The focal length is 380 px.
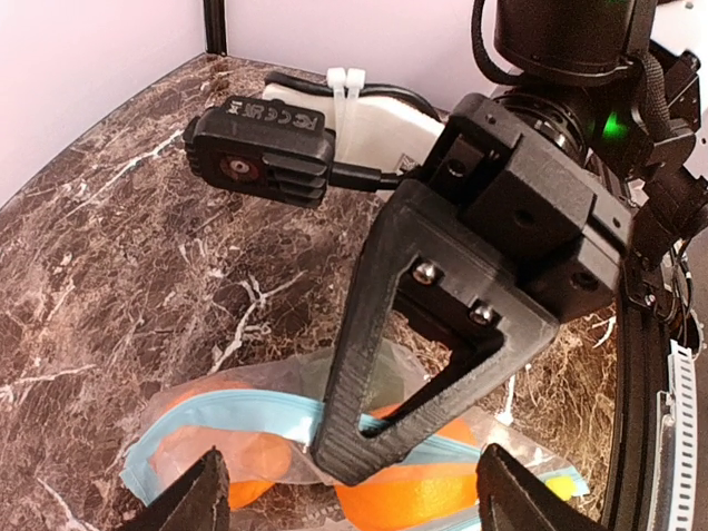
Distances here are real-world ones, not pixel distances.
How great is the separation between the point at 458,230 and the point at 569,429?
0.842ft

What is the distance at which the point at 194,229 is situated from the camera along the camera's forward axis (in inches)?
13.45

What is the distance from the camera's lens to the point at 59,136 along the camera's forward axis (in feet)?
1.340

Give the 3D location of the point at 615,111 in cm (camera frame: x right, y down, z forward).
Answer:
(12.6, -7.4, 14.4)

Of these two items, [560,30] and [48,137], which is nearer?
[560,30]

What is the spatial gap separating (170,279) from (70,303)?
0.335 ft

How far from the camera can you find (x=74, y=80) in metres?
0.393

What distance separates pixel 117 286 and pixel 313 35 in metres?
0.537

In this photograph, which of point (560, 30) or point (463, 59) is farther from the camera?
point (463, 59)

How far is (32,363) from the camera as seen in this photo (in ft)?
0.778

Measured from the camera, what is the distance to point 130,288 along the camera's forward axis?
295 millimetres

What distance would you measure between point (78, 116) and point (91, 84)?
0.171ft

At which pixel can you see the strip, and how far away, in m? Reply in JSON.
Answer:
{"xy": [222, 426], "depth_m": 0.105}

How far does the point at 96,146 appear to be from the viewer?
1.334 feet

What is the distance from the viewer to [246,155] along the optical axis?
0.401 ft

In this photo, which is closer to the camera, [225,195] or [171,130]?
[225,195]

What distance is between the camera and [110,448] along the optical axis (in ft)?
0.705

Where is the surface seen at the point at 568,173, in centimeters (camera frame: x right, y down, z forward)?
(5.8, -2.5, 9.0)
